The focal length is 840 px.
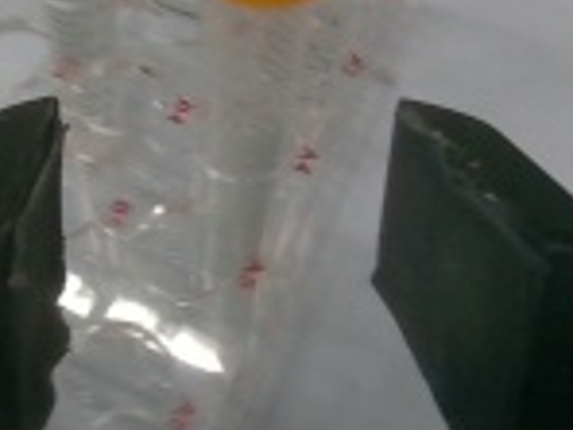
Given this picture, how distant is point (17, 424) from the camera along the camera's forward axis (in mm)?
79

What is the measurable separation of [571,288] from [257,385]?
129mm

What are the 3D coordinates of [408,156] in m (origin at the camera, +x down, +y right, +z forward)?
(-0.007, 0.014, 0.103)

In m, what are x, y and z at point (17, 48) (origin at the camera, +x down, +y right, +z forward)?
(-0.051, -0.082, 0.245)

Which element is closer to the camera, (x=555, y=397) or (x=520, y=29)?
(x=555, y=397)

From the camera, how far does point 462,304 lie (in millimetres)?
91

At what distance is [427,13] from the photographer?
0.881ft

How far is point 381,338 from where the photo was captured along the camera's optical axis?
0.689 ft

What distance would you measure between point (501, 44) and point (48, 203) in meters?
0.203

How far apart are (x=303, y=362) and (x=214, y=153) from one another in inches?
3.08

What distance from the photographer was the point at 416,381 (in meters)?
0.206

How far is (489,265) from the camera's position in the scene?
8.5 cm

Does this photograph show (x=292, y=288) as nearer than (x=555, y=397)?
No

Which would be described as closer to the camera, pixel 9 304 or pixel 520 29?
pixel 9 304

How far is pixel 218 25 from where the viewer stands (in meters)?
0.116

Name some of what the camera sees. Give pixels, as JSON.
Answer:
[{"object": "clear rack", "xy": [98, 242]}]

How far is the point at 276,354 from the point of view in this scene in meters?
0.205

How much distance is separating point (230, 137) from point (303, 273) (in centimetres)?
8.2
